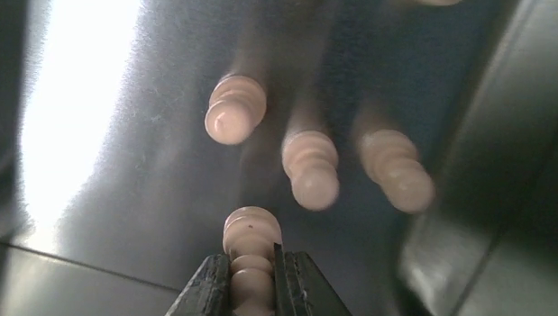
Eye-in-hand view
The distance between the camera and the point at (246, 168) comes out to 12 cm.
Between the point at (453, 34) and the point at (437, 236), the lens is nearest to the point at (453, 34).
Seen from the camera, the point at (41, 119) lies at a depth of 12 cm.
Measured in 3D, the distance from the point at (437, 236) to the point at (41, 119) is 13 cm.
From the point at (168, 145) to the point at (490, 73) it is 10 cm.
The distance of the point at (246, 168) from the point at (453, 34) is about 7 cm.
